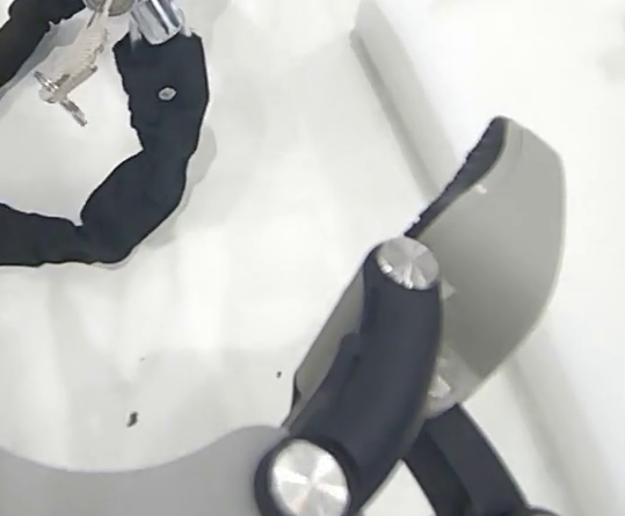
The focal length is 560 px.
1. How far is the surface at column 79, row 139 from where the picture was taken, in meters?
Around 0.272 m.
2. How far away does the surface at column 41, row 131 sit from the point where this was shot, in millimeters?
I'd estimate 271 mm.
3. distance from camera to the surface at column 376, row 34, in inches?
Around 10.2 in.
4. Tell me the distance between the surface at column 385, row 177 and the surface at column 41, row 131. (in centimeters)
They're about 17.7 cm apart.
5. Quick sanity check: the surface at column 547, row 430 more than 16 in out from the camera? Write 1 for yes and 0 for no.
0
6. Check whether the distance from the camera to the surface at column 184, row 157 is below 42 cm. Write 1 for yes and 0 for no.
1
